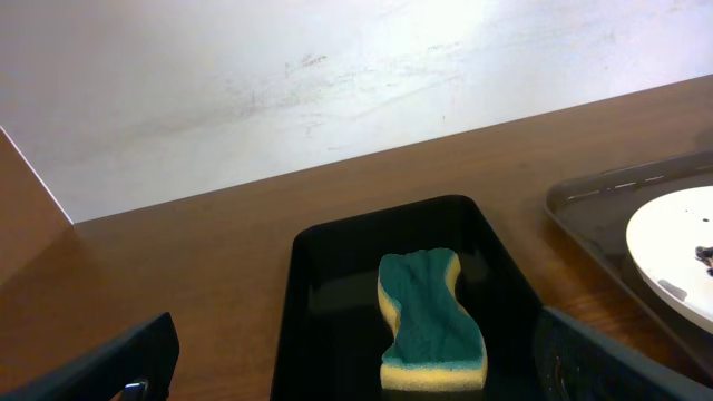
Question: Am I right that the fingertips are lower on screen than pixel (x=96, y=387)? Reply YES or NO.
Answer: NO

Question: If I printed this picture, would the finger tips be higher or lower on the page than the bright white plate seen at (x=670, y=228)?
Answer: lower

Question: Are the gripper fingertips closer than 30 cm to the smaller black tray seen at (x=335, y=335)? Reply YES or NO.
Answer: YES

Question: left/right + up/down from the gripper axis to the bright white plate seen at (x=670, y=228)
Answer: right 27.4 cm, down 8.7 cm

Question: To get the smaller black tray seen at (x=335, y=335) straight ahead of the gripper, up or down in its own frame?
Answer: down

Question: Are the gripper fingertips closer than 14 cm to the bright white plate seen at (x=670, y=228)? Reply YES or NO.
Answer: NO

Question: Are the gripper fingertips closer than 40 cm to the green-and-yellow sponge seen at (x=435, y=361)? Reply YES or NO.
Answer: YES

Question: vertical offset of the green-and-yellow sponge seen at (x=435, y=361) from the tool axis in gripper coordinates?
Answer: down 12.1 cm

